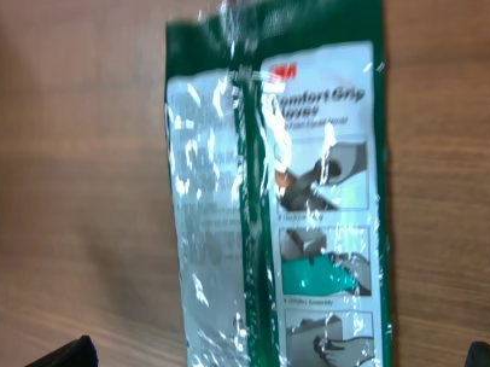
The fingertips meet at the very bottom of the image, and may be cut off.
Camera-to-pack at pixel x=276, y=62 range?
A: 22.3 cm B: 77.4 cm C: 41.6 cm D: 12.0 cm
A
How far does the pack sit to either side of the jaws? Use centimetres.
Left: 0.3 cm
